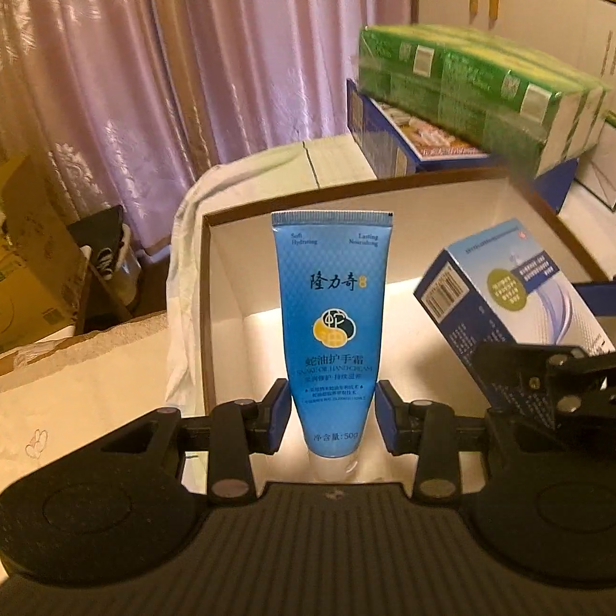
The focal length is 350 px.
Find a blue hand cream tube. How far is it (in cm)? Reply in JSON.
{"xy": [331, 255], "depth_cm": 12.7}
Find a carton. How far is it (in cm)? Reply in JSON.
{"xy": [494, 287], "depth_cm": 14.1}
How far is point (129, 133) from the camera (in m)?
1.044
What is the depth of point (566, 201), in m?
0.411
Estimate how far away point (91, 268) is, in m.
0.911
